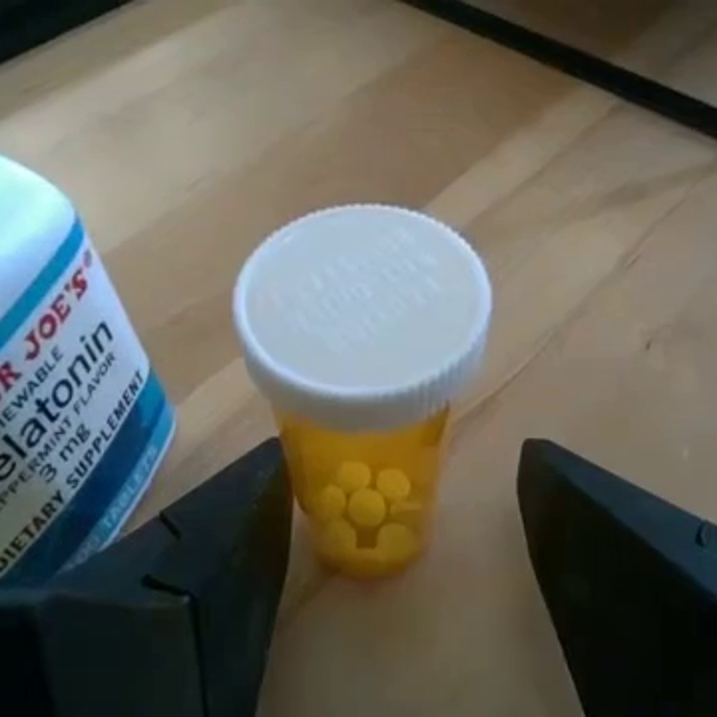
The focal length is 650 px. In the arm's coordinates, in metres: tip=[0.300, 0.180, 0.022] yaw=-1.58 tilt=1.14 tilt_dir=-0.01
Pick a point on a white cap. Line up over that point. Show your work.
White cap: at (363, 389)
Where the gripper would land: (406, 475)
Gap right in the picture ≈ -0.008 m
Gap up in the picture ≈ -0.021 m (measured in the arm's xy plane; from this camera angle, the point appears above the landing spot)
Picture right, in the arm's axes = (cos(yaw), sin(yaw)) = (cos(-1.58), sin(-1.58)) = (-0.009, -1.000)
Picture up, in the arm's axes = (-sin(yaw), cos(yaw)) = (1.000, -0.009)
Move = gap right × picture right + gap up × picture up = -0.008 × (-0.009, -1.000) + (-0.021) × (1.000, -0.009) = (-0.021, 0.008) m
New position = tip + move = (0.300, 0.180) + (-0.021, 0.008) = (0.279, 0.188) m
Distance to move = √((-0.021)² + 0.008²) = 0.022 m
Lined up before moving (within 0.02 m)? 0.022 ≥ 0.02, so no
